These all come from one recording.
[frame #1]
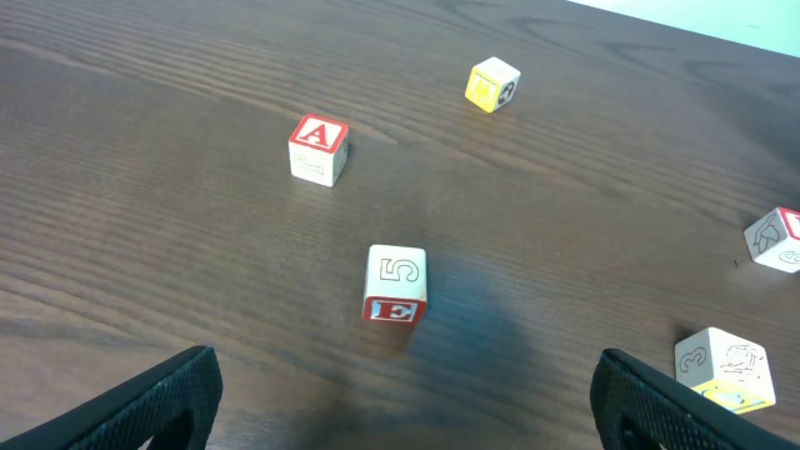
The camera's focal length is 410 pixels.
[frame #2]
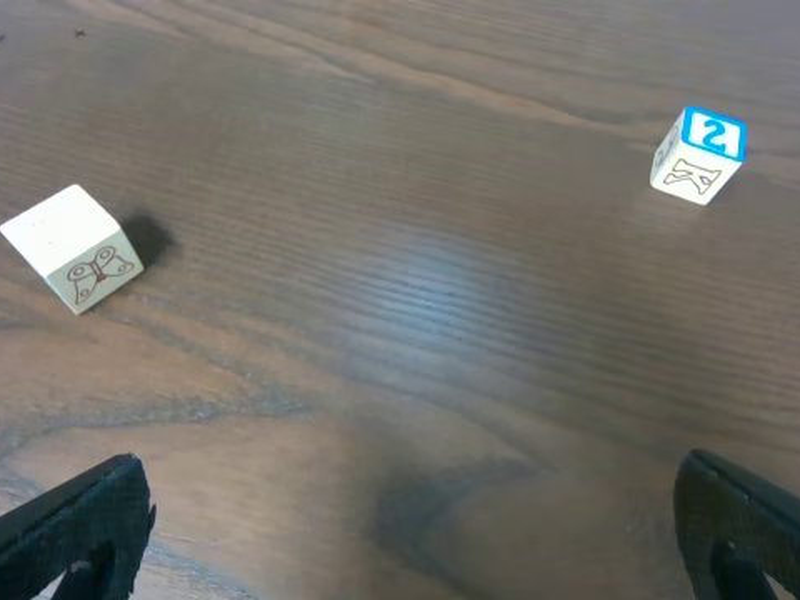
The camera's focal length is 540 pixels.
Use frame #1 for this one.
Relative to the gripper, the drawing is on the right.
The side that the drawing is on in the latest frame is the left.
